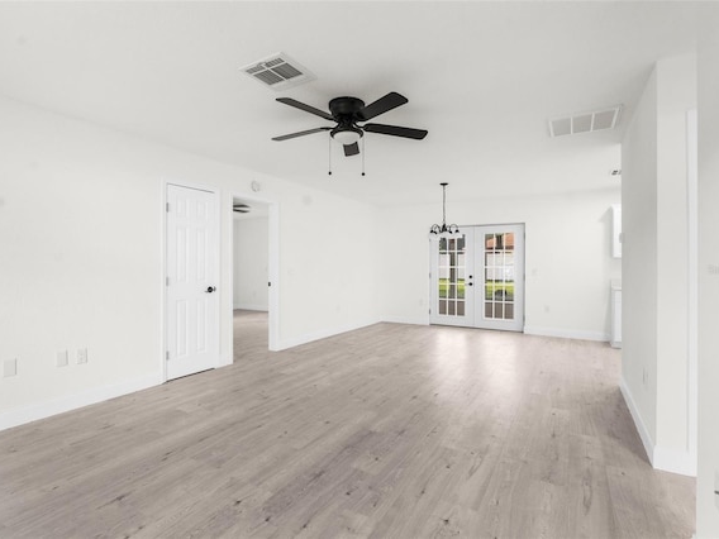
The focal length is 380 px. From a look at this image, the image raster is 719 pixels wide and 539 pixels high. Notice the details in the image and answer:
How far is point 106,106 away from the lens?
3.15m

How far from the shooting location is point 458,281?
26.5 feet

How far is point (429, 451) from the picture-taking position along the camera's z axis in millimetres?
2692

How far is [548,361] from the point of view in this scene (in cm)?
528

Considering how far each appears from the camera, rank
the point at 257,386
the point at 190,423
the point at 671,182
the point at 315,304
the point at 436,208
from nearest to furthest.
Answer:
the point at 671,182 → the point at 190,423 → the point at 257,386 → the point at 315,304 → the point at 436,208

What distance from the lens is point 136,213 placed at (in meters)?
3.88

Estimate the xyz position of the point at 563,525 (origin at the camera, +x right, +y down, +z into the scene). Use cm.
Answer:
(101, 127, 193)

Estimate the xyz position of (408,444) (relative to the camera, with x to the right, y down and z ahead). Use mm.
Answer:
(351, 1273, 2784)

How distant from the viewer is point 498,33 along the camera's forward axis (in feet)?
7.30

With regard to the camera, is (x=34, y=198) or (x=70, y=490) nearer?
(x=70, y=490)

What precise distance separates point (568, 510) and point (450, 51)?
107 inches

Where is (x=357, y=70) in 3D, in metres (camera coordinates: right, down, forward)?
(-0.02, -1.35, 2.59)

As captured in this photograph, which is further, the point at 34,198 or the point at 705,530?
the point at 34,198

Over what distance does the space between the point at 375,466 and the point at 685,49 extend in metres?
3.22

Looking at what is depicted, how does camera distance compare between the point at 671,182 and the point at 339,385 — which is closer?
the point at 671,182

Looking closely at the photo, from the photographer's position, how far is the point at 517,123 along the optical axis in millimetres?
3623

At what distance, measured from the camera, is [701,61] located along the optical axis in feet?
5.53

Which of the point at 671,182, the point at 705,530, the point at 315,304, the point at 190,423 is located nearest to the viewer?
the point at 705,530

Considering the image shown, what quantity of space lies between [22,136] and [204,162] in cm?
178

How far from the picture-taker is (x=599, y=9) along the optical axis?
2.02m

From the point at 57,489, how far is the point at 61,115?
300 cm

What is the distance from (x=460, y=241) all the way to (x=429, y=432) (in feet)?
18.4

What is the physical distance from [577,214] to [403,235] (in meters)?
3.37
